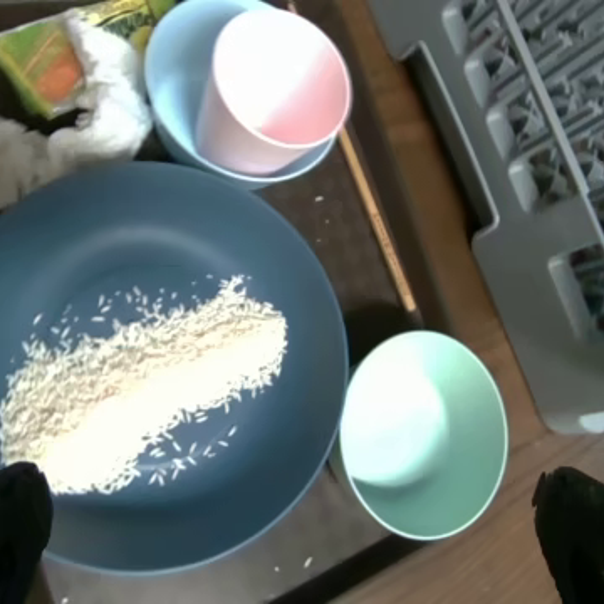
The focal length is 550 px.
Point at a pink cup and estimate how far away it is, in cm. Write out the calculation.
Pixel: (275, 108)
Endpoints: (209, 79), (348, 111)
Span in the image = sqrt((348 - 209)^2 + (111 - 79)^2) = 143 px
Real span ≈ 7.6 cm
Distance = focal length * real span / span in the image = 550 * 7.6 / 143 = 29.2 cm
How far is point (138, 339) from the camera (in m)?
0.303
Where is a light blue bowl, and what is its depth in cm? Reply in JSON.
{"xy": [190, 27], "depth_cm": 32.0}
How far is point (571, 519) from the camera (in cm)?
8.7
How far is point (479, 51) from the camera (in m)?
0.370
